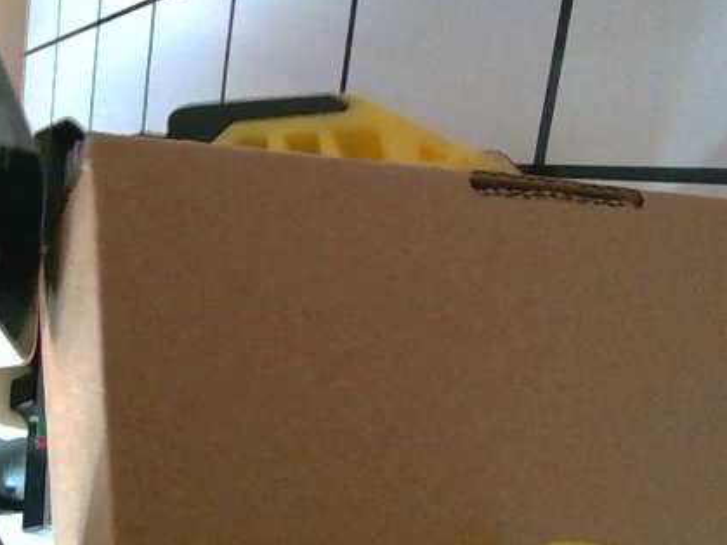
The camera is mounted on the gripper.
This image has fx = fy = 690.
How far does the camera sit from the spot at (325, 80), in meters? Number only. 0.300
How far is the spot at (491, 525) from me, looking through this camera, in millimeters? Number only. 92
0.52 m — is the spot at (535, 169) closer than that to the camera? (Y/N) Y.
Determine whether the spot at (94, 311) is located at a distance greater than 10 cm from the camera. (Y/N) N.
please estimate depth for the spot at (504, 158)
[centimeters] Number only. 21.9
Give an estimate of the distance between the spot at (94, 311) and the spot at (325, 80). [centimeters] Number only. 23.7
